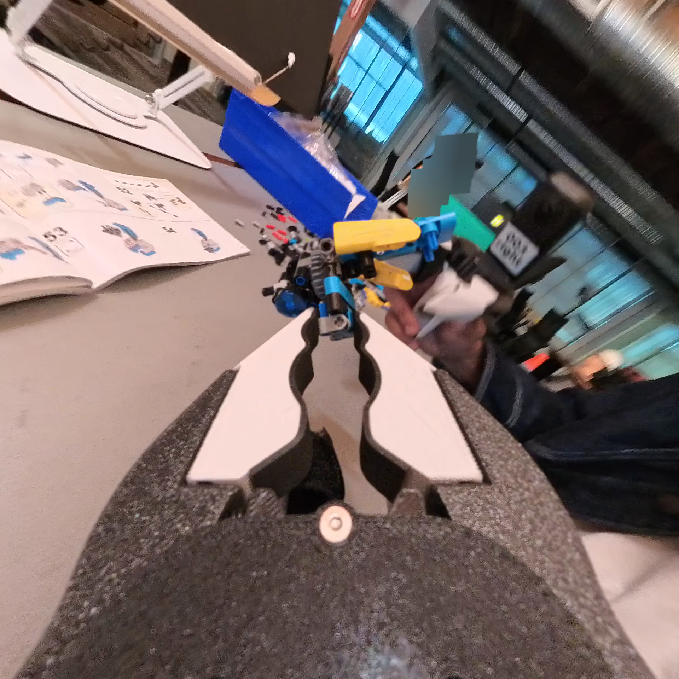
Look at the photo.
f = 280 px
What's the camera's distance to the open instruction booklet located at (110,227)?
The camera is 21.0cm from the open instruction booklet located at (110,227).
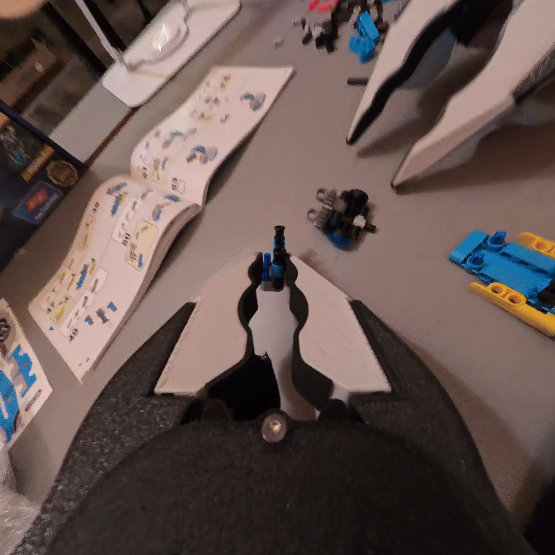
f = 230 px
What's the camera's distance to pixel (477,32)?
The camera is 14.8cm from pixel (477,32).
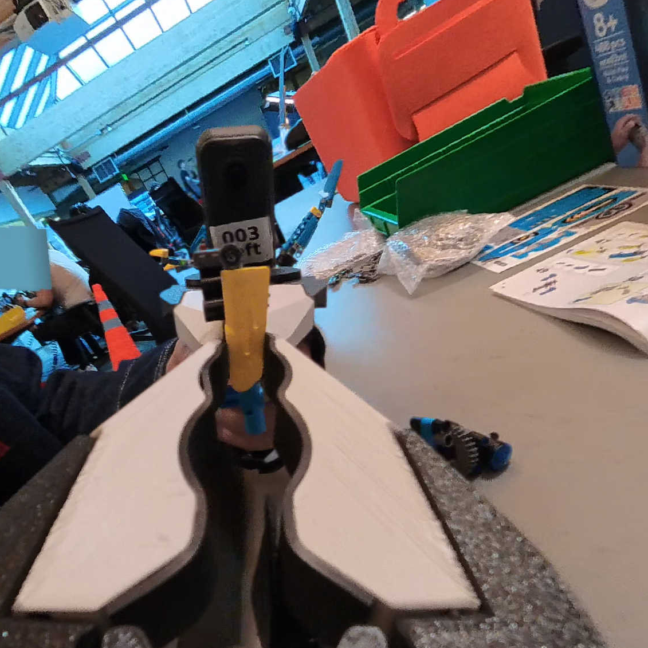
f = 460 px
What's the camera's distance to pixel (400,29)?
The camera is 77.3cm from pixel (400,29).
